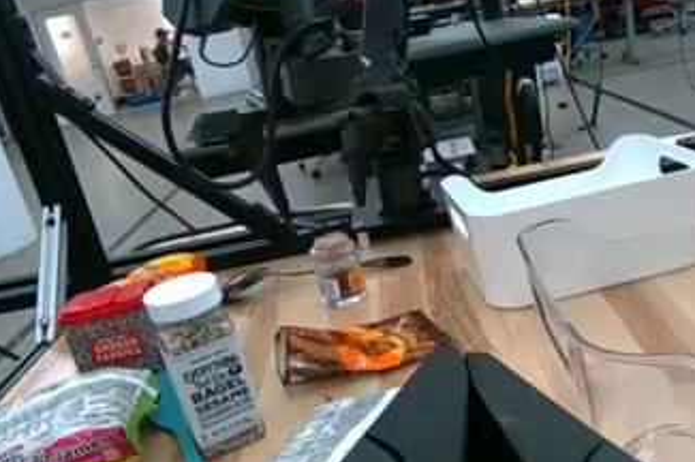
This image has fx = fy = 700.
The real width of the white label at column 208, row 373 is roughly 4.3 centimeters.
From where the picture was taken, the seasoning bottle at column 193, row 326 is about 40.8 centimeters away.
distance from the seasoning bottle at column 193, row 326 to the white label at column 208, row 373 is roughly 3.4 centimeters
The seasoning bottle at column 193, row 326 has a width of 4.4 centimeters.
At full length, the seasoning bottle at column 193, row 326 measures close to 11.4 centimeters.
